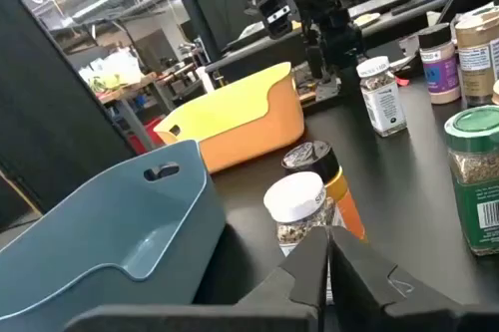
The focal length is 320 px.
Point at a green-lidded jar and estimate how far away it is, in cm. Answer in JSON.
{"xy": [480, 128], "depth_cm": 20.6}
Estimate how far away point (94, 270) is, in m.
0.218
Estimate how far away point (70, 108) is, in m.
1.585
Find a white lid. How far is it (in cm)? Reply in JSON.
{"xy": [296, 194], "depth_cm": 22.7}
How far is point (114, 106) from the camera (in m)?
3.012
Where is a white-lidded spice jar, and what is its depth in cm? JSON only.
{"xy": [378, 85], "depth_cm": 45.3}
